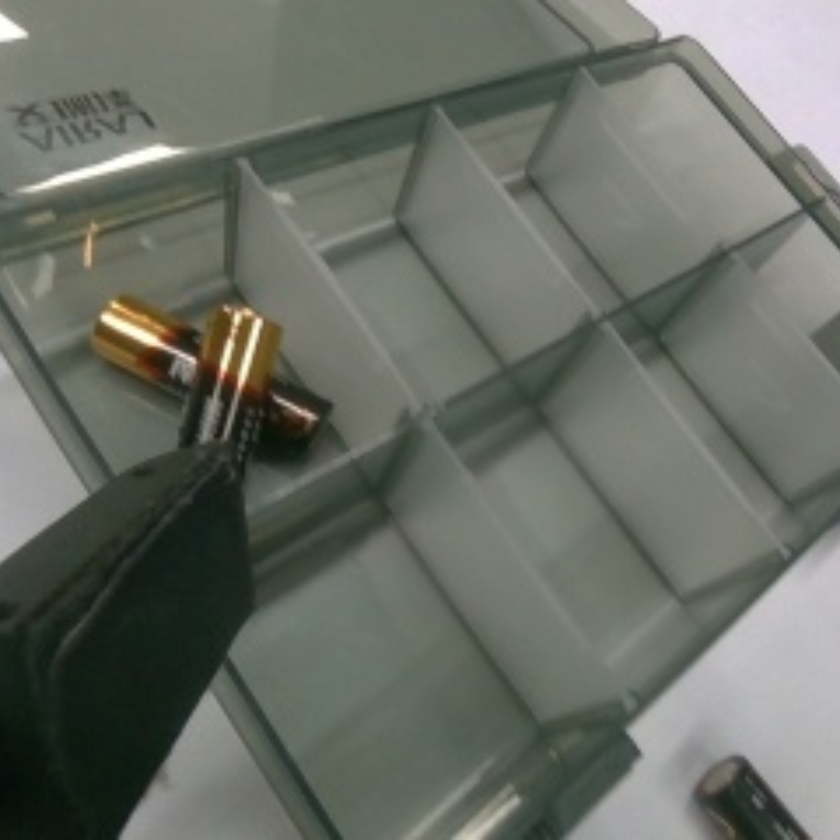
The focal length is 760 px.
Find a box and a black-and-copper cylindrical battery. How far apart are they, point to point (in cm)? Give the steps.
Box: at (624, 236), depth: about 21.4 cm
Black-and-copper cylindrical battery: at (225, 397), depth: about 13.9 cm
Offset across the image: about 9.5 cm
Depth offset = 21.4 - 13.9 = 7.5 cm
Distance = sqrt(offset across the image^2 + depth offset^2) = sqrt(9.5^2 + 7.5^2) = 12.1 cm
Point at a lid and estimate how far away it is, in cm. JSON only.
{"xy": [19, 96], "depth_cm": 18.1}
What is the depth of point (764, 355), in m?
0.20
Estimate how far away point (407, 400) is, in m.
0.14
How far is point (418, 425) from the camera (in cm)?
13.8
